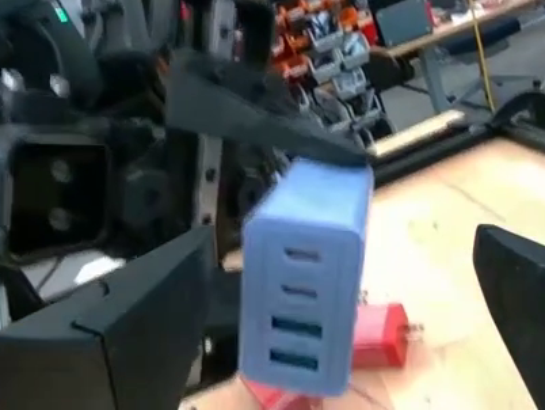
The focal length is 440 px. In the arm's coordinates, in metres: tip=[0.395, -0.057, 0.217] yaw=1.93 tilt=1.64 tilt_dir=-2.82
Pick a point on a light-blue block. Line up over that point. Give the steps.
Light-blue block: at (304, 231)
Where the gripper would land: (344, 243)
Error right in the image ≈ -0.006 m
Error up in the image ≈ -0.011 m (measured in the arm's xy plane; from this camera angle, the point appears above the landing spot)
Image right, in the arm's axes = (cos(yaw), sin(yaw)) = (cos(1.93), sin(1.93)) = (-0.352, 0.936)
Image up, in the arm's axes = (-sin(yaw), cos(yaw)) = (-0.936, -0.352)
Move = error right · image right + error up · image up = -0.006 · (-0.352, 0.936) + (-0.011) · (-0.936, -0.352) = (0.012, -0.002) m
Goal = tip + move = (0.395, -0.057) + (0.012, -0.002) = (0.407, -0.059) m
Distance to move = √(0.012² + (-0.002)²) = 0.012 m
Lined up before moving (within 0.02 m)? 0.012 < 0.02, so yes
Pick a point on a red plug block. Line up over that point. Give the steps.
Red plug block: at (382, 327)
Where the gripper would land: (344, 243)
Error right in the image ≈ -0.011 m (measured in the arm's xy plane; from this camera angle, the point appears right of the landing spot)
Error up in the image ≈ 0.195 m (measured in the arm's xy plane; from this camera angle, the point appears below the landing spot)
Image right, in the arm's axes = (cos(yaw), sin(yaw)) = (cos(1.93), sin(1.93)) = (-0.352, 0.936)
Image up, in the arm's axes = (-sin(yaw), cos(yaw)) = (-0.936, -0.352)
Move = error right · image right + error up · image up = -0.011 · (-0.352, 0.936) + 0.195 · (-0.936, -0.352) = (-0.179, -0.079) m
Goal = tip + move = (0.395, -0.057) + (-0.179, -0.079) = (0.216, -0.136) m
Distance to move = √((-0.179)² + (-0.079)²) = 0.196 m
Lined up before moving (within 0.02 m)? 0.196 ≥ 0.02, so no
